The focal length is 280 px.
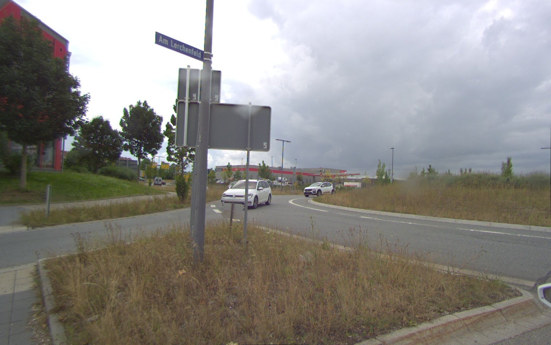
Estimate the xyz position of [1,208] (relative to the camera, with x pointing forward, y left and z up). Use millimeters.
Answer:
(10331, 10081, -1194)

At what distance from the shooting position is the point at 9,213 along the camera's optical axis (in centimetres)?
935

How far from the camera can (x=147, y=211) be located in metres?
11.4

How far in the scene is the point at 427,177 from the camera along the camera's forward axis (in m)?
19.8

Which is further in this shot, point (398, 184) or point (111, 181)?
point (111, 181)

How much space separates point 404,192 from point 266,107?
523 inches

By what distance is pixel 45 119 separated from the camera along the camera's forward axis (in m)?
13.0

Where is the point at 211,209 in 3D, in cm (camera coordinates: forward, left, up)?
(1220, 286, -144)

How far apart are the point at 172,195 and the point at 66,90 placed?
7407 mm

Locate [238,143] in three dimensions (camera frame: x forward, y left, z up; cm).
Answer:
(577, 80, 62)

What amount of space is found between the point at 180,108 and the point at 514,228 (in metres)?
9.92

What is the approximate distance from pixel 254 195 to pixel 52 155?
762 inches

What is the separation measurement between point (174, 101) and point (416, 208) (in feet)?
34.8

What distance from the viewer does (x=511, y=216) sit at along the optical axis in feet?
32.8

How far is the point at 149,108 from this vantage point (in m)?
27.6

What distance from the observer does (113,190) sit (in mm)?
18708

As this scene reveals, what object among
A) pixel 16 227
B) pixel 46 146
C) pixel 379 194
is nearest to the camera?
pixel 16 227

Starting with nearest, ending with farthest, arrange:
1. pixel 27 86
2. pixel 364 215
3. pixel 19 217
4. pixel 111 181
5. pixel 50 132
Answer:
pixel 19 217 → pixel 364 215 → pixel 27 86 → pixel 50 132 → pixel 111 181

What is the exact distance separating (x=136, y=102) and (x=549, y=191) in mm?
30248

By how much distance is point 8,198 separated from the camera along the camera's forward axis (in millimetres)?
12434

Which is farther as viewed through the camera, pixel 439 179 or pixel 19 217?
pixel 439 179

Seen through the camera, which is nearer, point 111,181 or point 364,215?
point 364,215

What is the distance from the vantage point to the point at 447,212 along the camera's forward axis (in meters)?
11.2
